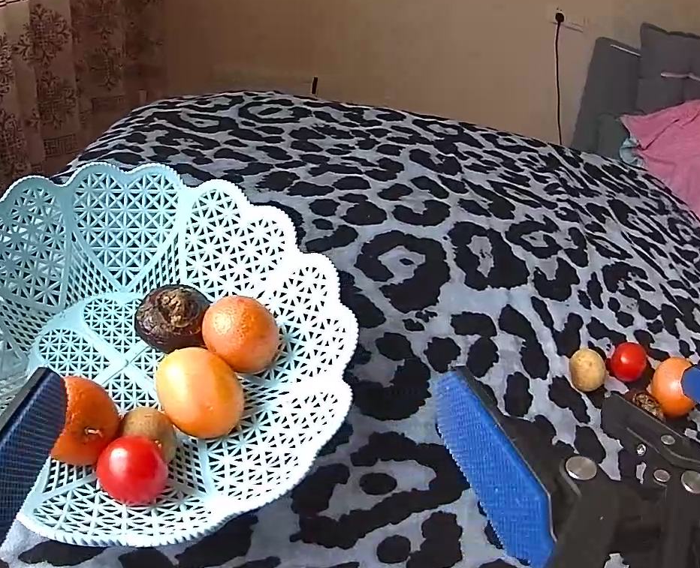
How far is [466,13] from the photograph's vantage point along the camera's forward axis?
1465mm

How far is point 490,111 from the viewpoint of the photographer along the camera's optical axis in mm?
1678

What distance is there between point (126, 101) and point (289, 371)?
1.312 meters

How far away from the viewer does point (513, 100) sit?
5.423 ft

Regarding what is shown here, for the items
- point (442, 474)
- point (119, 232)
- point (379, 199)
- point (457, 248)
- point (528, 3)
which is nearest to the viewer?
point (442, 474)

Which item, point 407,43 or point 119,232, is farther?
point 407,43

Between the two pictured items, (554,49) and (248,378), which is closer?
(248,378)

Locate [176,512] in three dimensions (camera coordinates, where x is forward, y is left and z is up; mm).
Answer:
(154, 61, -90)

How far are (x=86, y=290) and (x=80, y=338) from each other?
0.037 metres

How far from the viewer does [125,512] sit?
0.149m

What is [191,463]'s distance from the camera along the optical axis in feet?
0.619

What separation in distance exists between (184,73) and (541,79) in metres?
1.402

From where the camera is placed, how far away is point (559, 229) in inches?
16.36

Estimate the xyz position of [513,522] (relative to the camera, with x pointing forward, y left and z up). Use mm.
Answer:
(79, -35, -47)

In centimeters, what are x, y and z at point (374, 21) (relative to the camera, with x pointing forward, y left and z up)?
(147.5, -12.8, 93.0)

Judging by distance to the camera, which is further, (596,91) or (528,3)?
(596,91)

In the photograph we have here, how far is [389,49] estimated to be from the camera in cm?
154.1

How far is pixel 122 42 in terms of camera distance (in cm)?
108.7

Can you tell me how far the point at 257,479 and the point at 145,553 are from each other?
0.058 metres

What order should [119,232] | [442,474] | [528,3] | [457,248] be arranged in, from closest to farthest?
[442,474] → [119,232] → [457,248] → [528,3]

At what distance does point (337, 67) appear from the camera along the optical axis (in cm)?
157.4

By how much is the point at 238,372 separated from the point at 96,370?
7.5 cm

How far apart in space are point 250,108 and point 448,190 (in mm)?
242
